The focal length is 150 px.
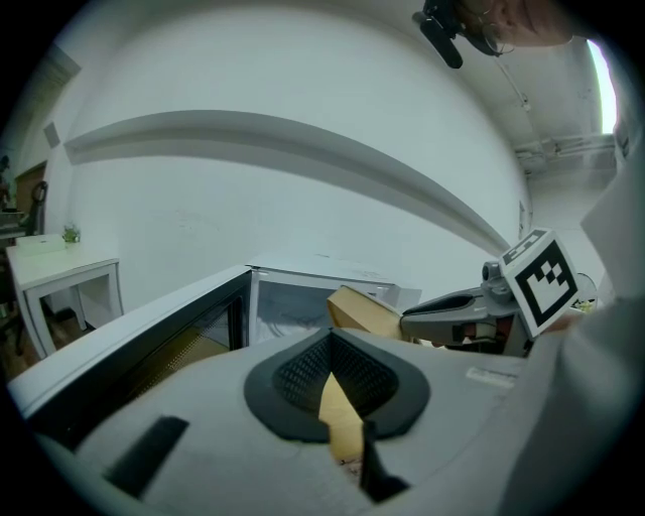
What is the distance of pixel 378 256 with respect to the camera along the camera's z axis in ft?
2.62

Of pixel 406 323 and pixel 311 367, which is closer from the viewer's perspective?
pixel 311 367

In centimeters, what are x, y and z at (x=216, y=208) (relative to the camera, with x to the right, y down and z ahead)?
(-49.9, -22.1, 59.2)

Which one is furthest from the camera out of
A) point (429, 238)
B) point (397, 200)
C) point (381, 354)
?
point (429, 238)

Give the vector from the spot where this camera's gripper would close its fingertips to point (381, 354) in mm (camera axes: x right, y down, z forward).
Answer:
(20, -5, -45)

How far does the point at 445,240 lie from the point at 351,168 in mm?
825

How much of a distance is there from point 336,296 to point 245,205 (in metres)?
0.60

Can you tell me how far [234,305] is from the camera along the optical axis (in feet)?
0.79

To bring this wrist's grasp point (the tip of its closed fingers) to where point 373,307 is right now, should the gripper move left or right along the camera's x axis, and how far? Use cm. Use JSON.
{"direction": "right", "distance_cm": 6.5}

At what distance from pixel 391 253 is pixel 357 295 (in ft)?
2.14

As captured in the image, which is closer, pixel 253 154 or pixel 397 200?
pixel 253 154

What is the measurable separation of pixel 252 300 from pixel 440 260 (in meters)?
1.16

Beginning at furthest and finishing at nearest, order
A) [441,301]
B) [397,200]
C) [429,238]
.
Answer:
[429,238]
[397,200]
[441,301]

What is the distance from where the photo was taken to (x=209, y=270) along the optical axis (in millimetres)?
614

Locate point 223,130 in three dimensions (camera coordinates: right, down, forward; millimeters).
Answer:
(-501, -619, 533)

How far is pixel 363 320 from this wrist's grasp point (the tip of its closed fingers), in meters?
0.12

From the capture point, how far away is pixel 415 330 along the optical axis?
15.9cm

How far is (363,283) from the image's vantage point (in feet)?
1.16

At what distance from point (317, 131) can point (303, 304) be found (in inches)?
27.54

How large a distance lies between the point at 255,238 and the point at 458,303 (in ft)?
2.33

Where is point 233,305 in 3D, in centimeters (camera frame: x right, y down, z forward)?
(-16.3, 8.8, 23.8)

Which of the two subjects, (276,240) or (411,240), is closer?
(276,240)

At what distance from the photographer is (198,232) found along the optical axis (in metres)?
0.58

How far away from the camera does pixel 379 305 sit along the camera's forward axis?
217 mm

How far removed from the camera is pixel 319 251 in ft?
2.37

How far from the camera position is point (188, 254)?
583mm

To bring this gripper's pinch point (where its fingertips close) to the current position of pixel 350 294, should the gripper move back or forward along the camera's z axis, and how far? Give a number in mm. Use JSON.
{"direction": "forward", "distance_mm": 151}
